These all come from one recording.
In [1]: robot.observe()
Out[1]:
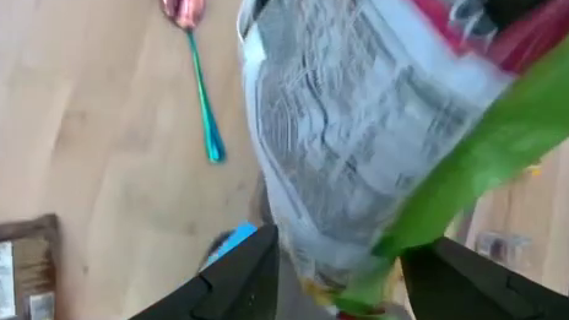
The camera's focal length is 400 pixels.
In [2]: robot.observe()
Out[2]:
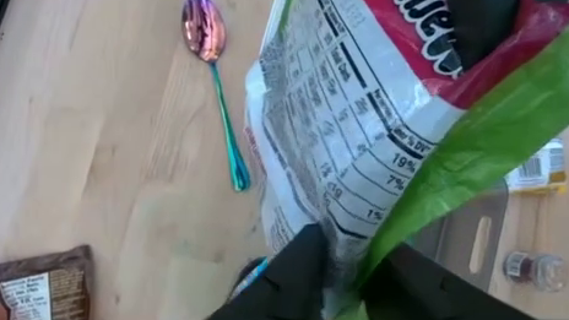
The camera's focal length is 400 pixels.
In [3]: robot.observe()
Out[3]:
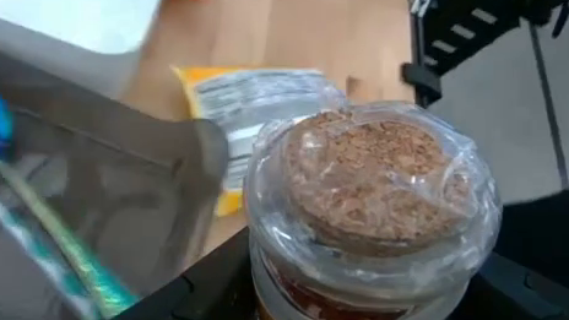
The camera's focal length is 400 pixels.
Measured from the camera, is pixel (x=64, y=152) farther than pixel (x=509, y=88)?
no
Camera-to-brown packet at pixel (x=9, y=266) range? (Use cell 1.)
32.7 centimeters
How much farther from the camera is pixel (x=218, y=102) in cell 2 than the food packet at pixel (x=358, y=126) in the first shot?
32.5 centimeters
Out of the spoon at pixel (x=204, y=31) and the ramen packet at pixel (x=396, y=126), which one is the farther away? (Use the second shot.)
the spoon
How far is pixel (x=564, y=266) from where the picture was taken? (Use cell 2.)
45.3 centimeters
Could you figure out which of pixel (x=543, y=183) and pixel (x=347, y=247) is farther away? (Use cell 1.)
pixel (x=543, y=183)
